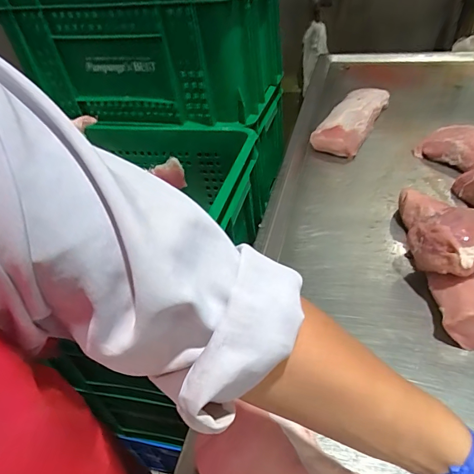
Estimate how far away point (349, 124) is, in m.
1.12
